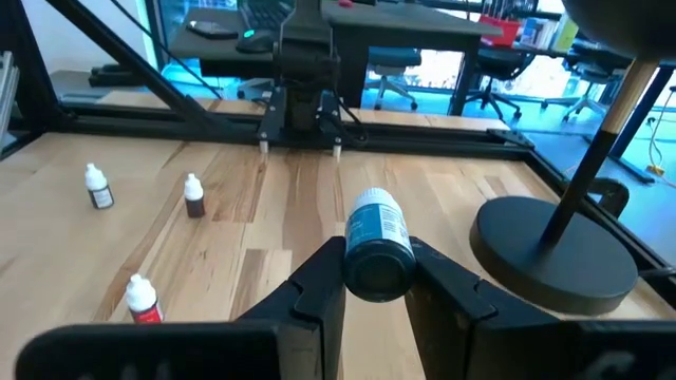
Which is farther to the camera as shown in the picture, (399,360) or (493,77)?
(493,77)

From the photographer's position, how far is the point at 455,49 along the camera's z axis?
0.882 m

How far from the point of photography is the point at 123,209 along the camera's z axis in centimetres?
35.9

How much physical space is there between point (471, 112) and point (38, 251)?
3473 mm

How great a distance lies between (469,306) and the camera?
0.207 ft

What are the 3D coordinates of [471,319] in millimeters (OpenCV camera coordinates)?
(22, 22, 59)

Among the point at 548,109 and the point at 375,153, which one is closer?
the point at 375,153

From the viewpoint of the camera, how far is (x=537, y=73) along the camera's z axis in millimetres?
3432

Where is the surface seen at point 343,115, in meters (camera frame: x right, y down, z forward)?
(0.000, -0.129, 0.585)

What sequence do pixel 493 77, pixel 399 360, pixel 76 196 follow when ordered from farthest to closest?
pixel 493 77
pixel 76 196
pixel 399 360

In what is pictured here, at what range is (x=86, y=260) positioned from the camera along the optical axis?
29.9cm

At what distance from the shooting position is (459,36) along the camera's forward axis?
858mm

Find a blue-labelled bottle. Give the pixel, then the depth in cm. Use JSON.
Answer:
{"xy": [376, 248], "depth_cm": 8.6}

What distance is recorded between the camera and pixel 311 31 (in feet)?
1.479

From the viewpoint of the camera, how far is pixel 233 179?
0.427 m

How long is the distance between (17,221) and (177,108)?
22.1 centimetres

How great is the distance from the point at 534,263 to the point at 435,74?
3.252 m

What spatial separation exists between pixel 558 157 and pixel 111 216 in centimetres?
310.2
